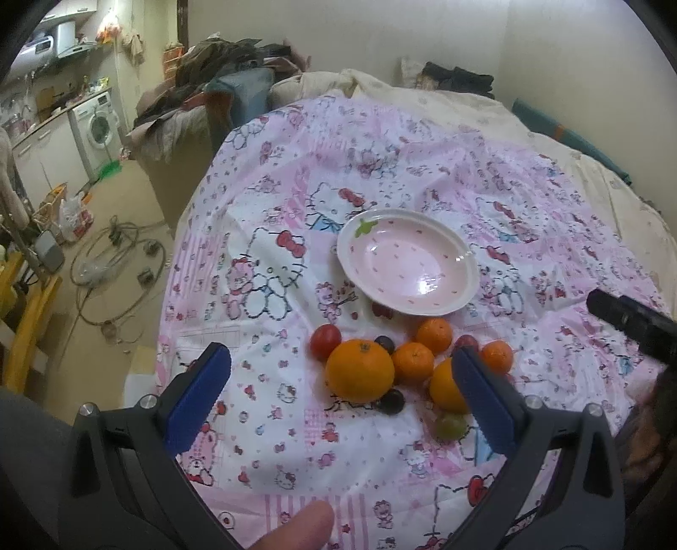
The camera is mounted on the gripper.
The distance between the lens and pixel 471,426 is 20.2 centimetres.
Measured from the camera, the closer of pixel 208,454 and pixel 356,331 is pixel 208,454.
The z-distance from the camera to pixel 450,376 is 21.2 centimetres.
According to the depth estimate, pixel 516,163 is 63.1 centimetres from the camera.
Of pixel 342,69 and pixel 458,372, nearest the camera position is pixel 458,372.
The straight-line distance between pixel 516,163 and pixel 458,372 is 82.9 centimetres.
